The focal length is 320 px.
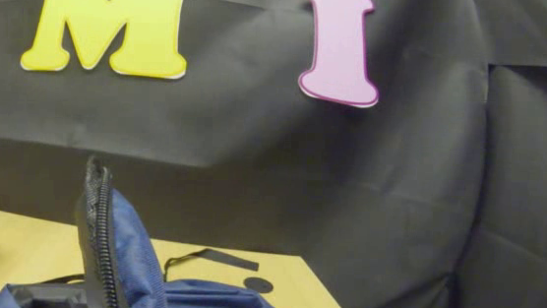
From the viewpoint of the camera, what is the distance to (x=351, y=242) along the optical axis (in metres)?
0.67

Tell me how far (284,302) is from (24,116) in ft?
2.13

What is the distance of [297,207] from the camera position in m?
0.65

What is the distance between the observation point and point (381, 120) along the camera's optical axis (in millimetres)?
648

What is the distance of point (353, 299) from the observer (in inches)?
26.91

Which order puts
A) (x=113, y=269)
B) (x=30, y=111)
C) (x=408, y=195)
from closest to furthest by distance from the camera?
(x=113, y=269) < (x=30, y=111) < (x=408, y=195)

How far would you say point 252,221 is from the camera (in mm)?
644

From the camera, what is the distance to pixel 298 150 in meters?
0.63

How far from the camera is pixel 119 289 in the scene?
0.10 meters

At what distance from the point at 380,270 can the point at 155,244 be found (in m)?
0.51

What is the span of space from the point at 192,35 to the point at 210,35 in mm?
34

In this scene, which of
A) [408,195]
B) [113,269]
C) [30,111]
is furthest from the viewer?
[408,195]

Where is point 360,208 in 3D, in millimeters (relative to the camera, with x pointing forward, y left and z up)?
(668, -191, -116)

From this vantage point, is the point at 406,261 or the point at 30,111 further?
the point at 406,261

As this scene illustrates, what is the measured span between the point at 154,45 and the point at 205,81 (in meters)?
0.13

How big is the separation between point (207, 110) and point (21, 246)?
445mm

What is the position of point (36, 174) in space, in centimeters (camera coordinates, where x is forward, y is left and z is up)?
(52.4, 46.8, -3.0)

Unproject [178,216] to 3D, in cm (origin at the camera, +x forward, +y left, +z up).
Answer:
(60.7, 18.5, -14.0)

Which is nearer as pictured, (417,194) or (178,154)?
(178,154)

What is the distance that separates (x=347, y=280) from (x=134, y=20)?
2.513 feet

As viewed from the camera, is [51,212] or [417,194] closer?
[51,212]

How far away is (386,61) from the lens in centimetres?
63.5

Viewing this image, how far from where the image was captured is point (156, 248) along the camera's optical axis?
1.884ft
